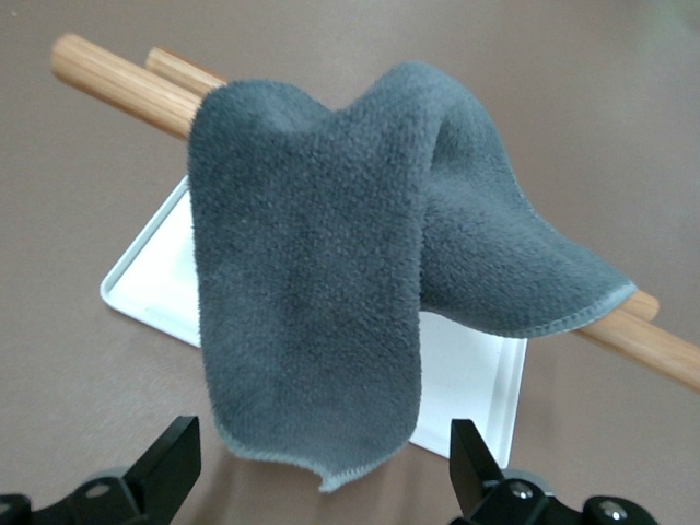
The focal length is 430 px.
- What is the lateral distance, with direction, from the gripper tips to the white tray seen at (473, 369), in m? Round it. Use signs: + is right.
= 0.08
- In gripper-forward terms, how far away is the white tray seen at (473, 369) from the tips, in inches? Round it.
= 4
